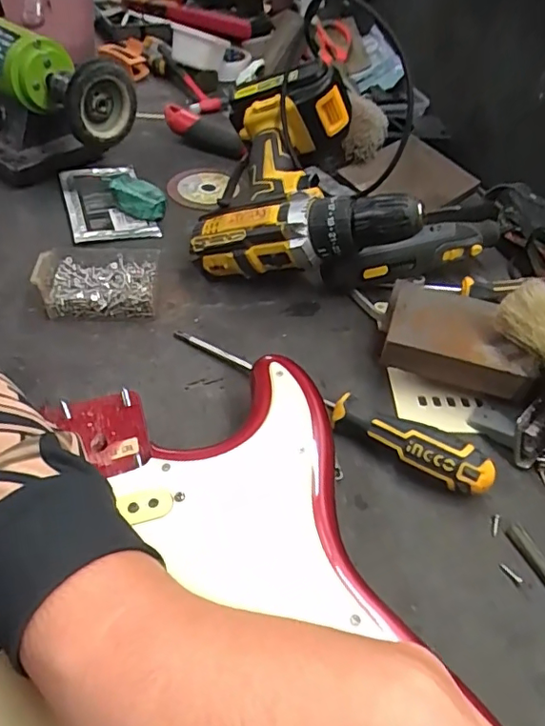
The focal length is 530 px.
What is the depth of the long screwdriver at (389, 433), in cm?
37.4
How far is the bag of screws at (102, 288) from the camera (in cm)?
45.0
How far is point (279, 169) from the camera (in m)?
0.45
